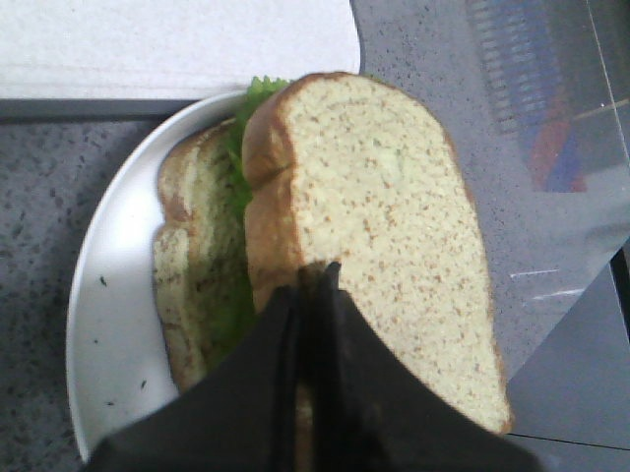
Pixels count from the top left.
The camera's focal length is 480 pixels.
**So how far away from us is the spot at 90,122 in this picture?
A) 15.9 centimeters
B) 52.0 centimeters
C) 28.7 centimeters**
A

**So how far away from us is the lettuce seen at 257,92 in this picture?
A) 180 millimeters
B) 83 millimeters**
A

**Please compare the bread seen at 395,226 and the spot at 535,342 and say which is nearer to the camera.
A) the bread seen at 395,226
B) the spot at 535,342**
A

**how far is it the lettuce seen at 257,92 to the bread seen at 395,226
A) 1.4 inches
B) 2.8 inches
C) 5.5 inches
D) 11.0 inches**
B

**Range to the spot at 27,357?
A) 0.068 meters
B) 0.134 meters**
B

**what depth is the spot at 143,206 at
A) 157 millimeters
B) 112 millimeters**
A

